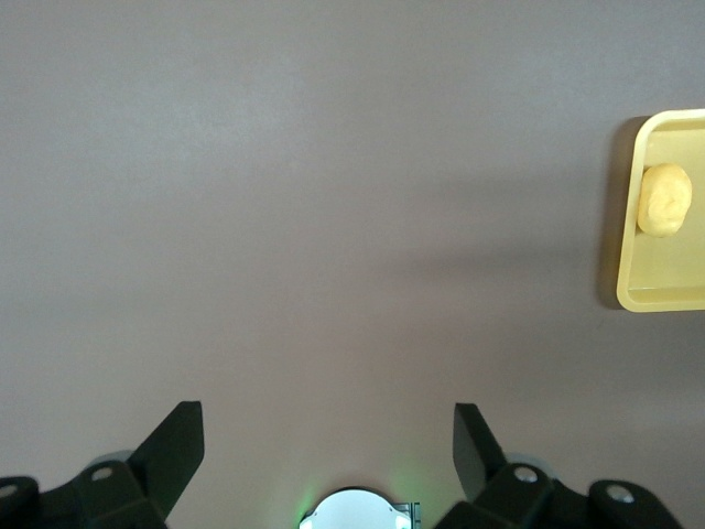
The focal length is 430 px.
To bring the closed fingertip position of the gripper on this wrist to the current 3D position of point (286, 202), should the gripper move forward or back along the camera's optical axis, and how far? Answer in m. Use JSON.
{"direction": "forward", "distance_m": 0.397}

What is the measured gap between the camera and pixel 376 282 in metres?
0.587

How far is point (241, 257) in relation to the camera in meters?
0.580

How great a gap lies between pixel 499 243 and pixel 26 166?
2.072ft

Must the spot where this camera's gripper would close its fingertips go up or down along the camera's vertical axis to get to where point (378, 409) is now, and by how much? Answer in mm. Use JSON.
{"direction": "down", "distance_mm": 147}

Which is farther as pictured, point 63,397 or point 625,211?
point 63,397

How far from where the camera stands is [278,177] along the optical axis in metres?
0.553

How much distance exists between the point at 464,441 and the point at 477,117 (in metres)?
0.483

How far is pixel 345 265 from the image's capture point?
58.1 cm

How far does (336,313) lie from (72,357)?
39.6 centimetres

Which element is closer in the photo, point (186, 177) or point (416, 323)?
point (186, 177)

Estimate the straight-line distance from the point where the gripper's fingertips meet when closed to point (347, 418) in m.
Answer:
0.503

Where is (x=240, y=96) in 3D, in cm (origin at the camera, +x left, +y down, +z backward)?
(14.3, -21.5, -52.8)

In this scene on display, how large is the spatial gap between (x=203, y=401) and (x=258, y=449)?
0.113 m

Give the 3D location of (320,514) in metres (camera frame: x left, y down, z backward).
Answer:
(0.057, 0.389, -0.674)

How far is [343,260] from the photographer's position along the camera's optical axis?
1.903ft

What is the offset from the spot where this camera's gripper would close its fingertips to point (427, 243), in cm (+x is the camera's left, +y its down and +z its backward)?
(-10.7, -9.7, -40.9)

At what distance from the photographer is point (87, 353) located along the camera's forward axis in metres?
0.620

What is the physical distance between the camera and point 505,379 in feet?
2.038

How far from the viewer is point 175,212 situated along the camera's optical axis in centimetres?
56.6

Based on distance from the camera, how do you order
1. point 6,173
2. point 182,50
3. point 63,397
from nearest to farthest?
point 182,50 → point 6,173 → point 63,397

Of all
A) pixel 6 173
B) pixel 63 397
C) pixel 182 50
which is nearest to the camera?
pixel 182 50

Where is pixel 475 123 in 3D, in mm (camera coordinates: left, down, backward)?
(-151, -183, -536)

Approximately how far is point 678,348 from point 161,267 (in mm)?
738

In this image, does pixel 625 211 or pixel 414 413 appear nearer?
pixel 625 211

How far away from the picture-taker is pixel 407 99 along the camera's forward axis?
0.528 meters

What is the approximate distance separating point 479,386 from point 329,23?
1.721 ft
